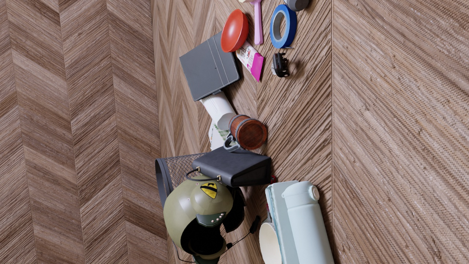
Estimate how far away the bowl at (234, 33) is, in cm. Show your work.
Opposite edges: (240, 9), (226, 52)
Real span ≈ 12.7 cm
Span in the image = √((240 − 226)² + (52 − 9)²) = 45 px
Focal length ≈ 340 px
Distance from the camera = focal length × real span ÷ span in the image = 340 × 12.7 ÷ 45 = 96.0 cm
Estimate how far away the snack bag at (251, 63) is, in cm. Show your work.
Opposite edges: (235, 51), (259, 80)
Real span ≈ 10.5 cm
Span in the image = √((259 − 235)² + (80 − 51)²) = 38 px
Distance from the camera = focal length × real span ÷ span in the image = 340 × 10.5 ÷ 38 = 93.9 cm
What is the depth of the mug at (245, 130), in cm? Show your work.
Opposite edges: (229, 130), (267, 130)
Real span ≈ 10.5 cm
Span in the image = 267 − 229 = 38 px
Distance from the camera = focal length × real span ÷ span in the image = 340 × 10.5 ÷ 38 = 93.9 cm
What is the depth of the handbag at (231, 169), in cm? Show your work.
Opposite edges: (192, 162), (271, 173)
Real span ≈ 20.8 cm
Span in the image = √((271 − 192)² + (173 − 162)²) = 80 px
Distance from the camera = focal length × real span ÷ span in the image = 340 × 20.8 ÷ 80 = 88.4 cm
